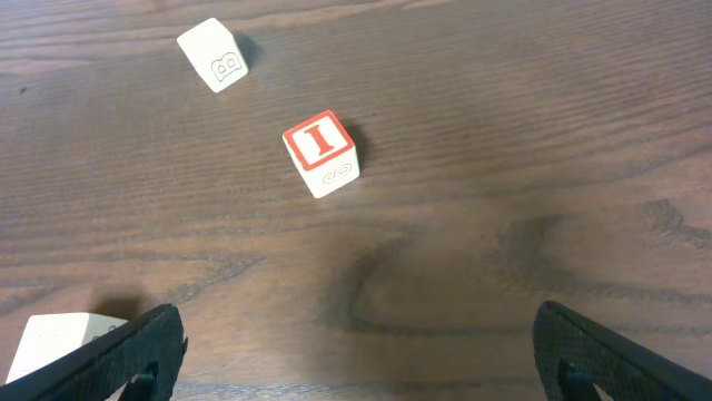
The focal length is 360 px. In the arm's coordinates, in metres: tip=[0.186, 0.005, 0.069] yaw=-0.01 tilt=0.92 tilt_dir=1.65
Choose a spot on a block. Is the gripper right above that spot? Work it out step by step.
Block: at (317, 140)
Where the gripper would land: (373, 357)
Offset right in the picture ≈ -0.025 m
Offset up in the picture ≈ 0.102 m
Picture right, in the arm's axes = (cos(yaw), sin(yaw)) = (cos(-0.01), sin(-0.01)) = (1.000, -0.010)
Picture up, in the arm's axes = (-sin(yaw), cos(yaw)) = (0.010, 1.000)
Move = offset right · picture right + offset up · picture up = -0.025 · (1.000, -0.010) + 0.102 · (0.010, 1.000) = (-0.024, 0.102) m
New position = tip + move = (0.186, 0.005) + (-0.024, 0.102) = (0.162, 0.107) m
Distance to move = √((-0.024)² + 0.102²) = 0.105 m
Lined up (within 0.02 m)? 0.105 ≥ 0.02, so no
